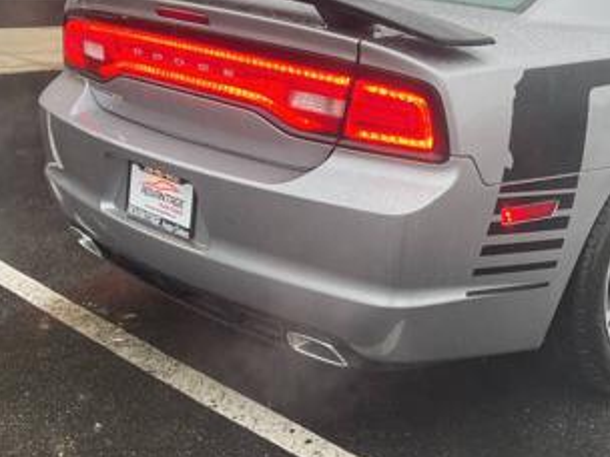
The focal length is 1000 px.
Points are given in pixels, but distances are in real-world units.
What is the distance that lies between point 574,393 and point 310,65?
1.41 meters

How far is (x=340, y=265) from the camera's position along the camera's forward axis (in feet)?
7.93

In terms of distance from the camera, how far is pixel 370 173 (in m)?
2.39

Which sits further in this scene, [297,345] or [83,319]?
[83,319]

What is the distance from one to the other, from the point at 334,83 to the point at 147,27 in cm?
74

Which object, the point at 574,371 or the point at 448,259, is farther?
the point at 574,371

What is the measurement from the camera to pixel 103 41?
3110 millimetres

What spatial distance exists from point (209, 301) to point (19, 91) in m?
5.23

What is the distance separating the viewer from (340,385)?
3.17 m

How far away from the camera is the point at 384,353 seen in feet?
8.15

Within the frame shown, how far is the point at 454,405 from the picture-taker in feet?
10.1

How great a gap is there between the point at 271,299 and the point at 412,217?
0.45 metres

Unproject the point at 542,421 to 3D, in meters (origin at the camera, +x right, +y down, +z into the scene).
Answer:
(0.71, 0.58, 2.97)

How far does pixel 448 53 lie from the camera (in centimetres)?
238

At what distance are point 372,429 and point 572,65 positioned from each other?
1.19 m

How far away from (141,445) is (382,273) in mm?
898

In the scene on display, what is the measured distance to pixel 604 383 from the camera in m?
2.99

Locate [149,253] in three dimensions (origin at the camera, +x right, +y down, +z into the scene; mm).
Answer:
(-429, 66, 2878)

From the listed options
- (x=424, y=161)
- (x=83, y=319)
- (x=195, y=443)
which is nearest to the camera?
(x=424, y=161)

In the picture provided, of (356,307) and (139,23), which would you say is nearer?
(356,307)

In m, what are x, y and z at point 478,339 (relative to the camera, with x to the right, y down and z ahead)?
(0.45, 0.29, 2.60)

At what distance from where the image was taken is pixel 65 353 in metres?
3.36

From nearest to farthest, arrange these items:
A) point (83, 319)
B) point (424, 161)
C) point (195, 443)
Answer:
1. point (424, 161)
2. point (195, 443)
3. point (83, 319)
